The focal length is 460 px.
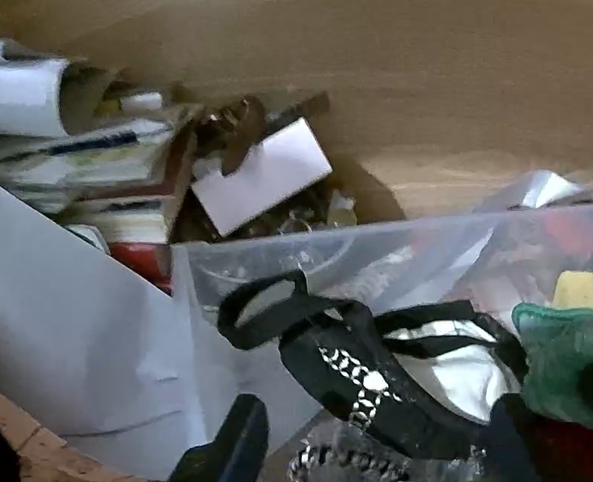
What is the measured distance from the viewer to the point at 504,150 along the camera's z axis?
1.085 feet

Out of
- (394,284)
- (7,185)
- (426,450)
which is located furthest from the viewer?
(394,284)

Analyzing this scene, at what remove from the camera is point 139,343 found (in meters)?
0.219

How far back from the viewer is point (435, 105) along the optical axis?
0.307m

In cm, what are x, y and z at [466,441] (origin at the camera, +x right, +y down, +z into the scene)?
(6.0, 7.3, 14.8)

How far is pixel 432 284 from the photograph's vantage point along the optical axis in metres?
0.275

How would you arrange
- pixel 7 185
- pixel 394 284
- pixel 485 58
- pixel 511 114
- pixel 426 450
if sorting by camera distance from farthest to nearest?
pixel 511 114, pixel 485 58, pixel 394 284, pixel 7 185, pixel 426 450

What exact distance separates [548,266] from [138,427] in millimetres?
282

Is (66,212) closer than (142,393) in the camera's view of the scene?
Yes

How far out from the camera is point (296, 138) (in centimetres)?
24.3

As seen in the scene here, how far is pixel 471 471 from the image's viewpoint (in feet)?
0.507

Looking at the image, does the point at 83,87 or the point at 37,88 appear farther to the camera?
the point at 83,87

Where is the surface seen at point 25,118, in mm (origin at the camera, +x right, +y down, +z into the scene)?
(-111, -51, 160)

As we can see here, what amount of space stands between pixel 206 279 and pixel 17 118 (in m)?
0.107

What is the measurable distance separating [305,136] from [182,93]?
0.331ft

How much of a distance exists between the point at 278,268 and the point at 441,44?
0.640 feet

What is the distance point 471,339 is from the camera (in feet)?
0.626

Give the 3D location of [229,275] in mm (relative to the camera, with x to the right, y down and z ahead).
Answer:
(-29, 14, 196)

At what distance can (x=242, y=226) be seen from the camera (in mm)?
260

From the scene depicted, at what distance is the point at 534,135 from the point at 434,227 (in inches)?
7.19

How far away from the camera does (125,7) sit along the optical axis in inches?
9.86

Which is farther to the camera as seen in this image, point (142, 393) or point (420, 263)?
point (420, 263)

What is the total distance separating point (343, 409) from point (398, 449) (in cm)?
2.5
